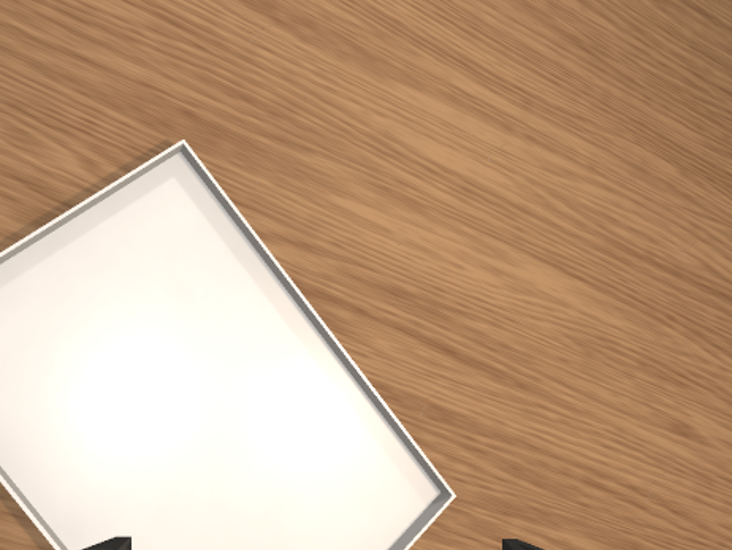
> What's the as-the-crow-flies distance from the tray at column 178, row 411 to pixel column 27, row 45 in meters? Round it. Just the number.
0.26
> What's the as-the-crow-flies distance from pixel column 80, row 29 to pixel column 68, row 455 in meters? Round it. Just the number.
0.28
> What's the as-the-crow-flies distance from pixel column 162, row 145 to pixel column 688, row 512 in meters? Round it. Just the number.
0.51
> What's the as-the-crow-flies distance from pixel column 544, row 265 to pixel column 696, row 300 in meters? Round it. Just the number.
0.17
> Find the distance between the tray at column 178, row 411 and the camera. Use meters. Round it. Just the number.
0.39
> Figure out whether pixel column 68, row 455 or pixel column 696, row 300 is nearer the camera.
pixel column 68, row 455
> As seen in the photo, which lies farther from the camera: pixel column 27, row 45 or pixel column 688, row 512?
pixel column 688, row 512
